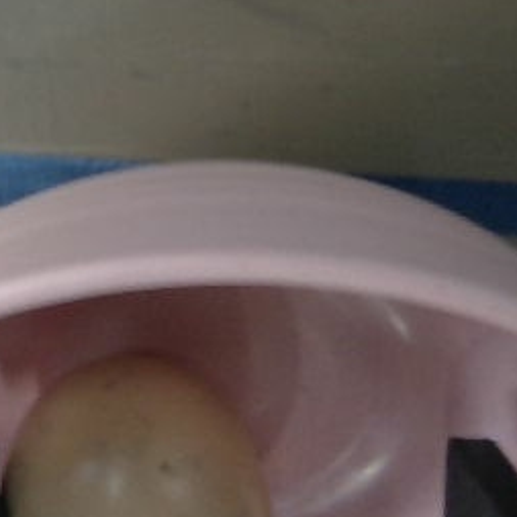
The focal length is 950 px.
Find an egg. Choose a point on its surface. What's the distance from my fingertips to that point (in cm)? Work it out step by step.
Where the fingertips would meet: at (217, 481), depth: about 16.0 cm
Egg: at (135, 497), depth: about 12.8 cm
Forward = object depth - fingertip depth = 12.8 - 16.0 = -3.2 cm
Right of the fingertips: about -1.3 cm
Down from the fingertips: about -1.0 cm
Straight-line distance = sqrt(forward^2 + right^2 + down^2) = sqrt((-3.2)^2 + (-1.3)^2 + (-1.0)^2) = 3.6 cm
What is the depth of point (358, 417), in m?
0.160
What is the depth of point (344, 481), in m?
0.166
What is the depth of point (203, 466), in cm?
13.2
